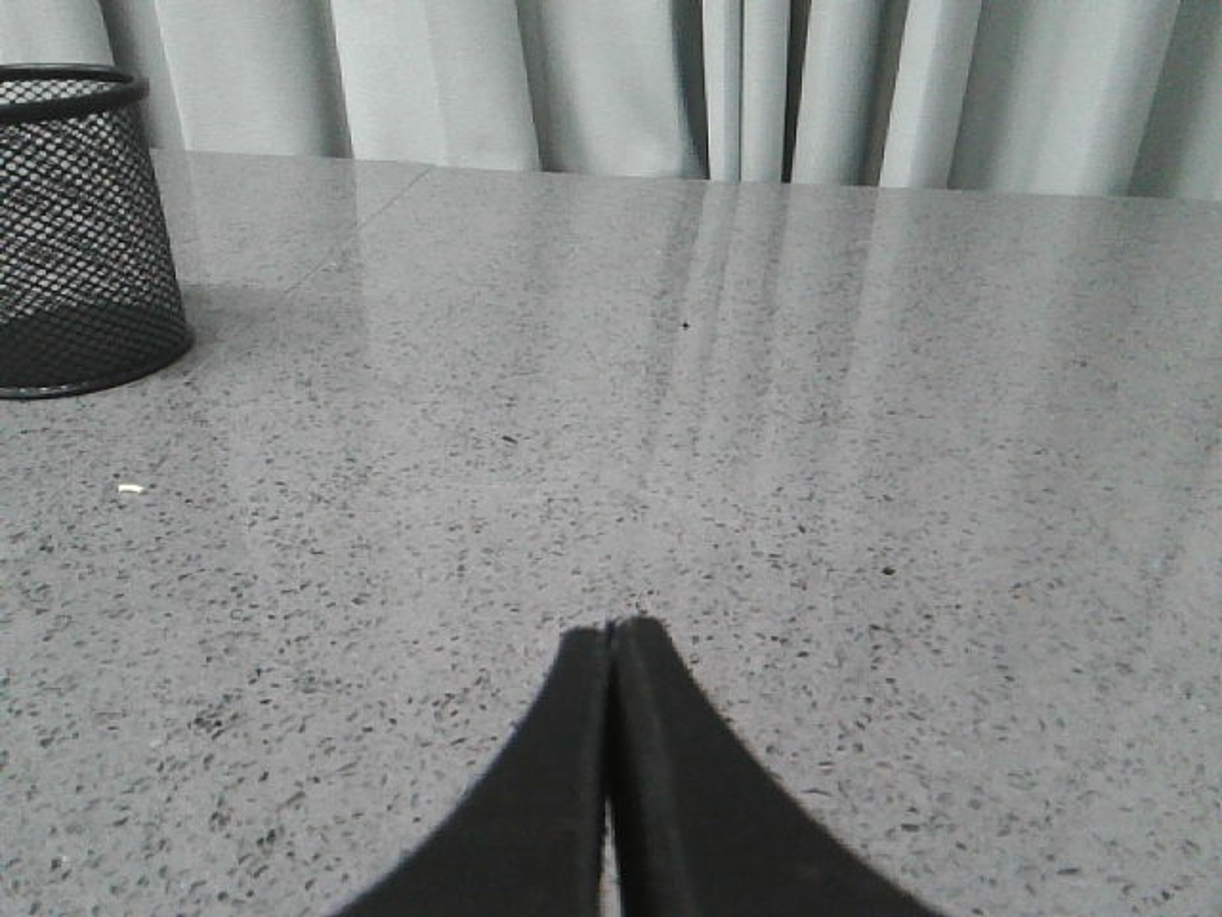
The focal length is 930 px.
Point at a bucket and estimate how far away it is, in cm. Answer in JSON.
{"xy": [77, 230], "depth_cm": 30.8}
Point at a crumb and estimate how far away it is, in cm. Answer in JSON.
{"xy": [130, 488], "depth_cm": 27.8}
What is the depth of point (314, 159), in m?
0.625
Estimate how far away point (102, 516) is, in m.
0.265
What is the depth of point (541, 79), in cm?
62.0
